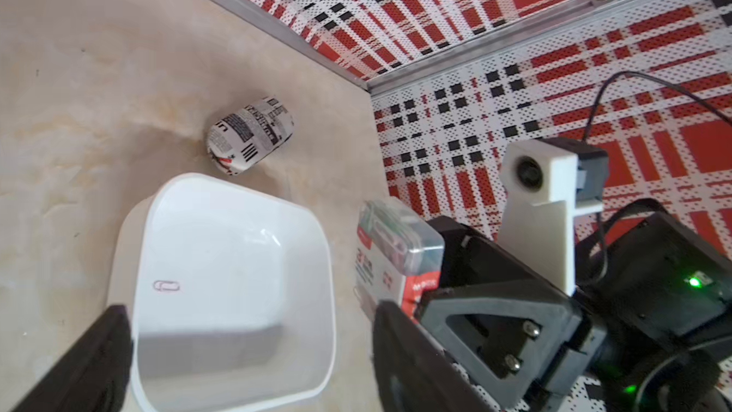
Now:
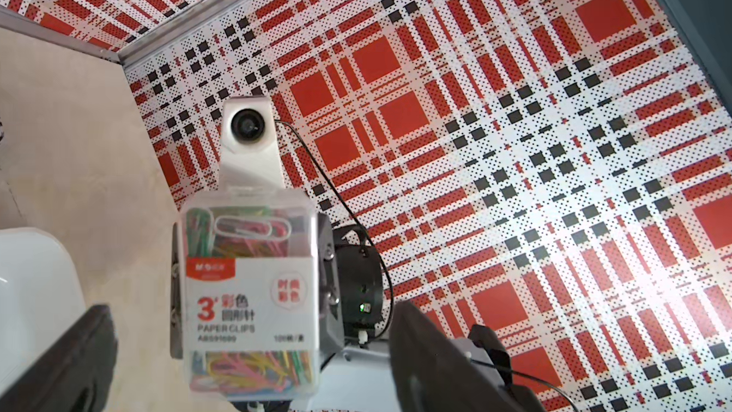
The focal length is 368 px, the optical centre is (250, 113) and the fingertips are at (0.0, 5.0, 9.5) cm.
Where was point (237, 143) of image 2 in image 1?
[519, 188]
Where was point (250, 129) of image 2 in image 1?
[534, 177]
